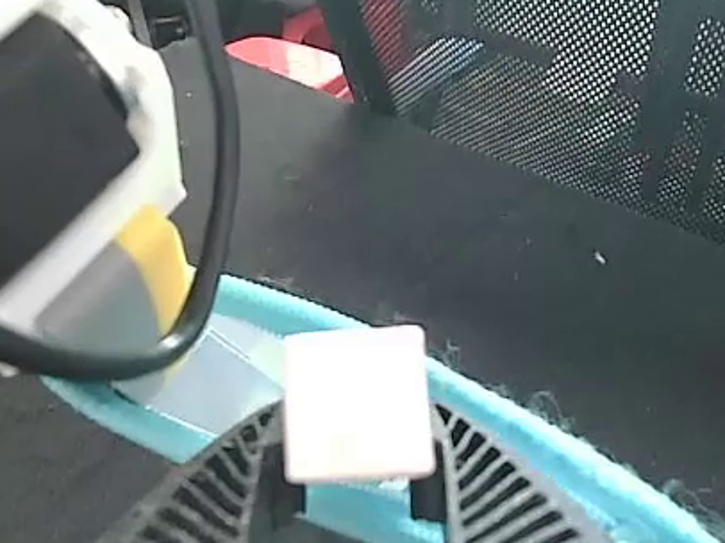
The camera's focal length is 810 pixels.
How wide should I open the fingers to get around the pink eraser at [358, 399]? 2.1 centimeters
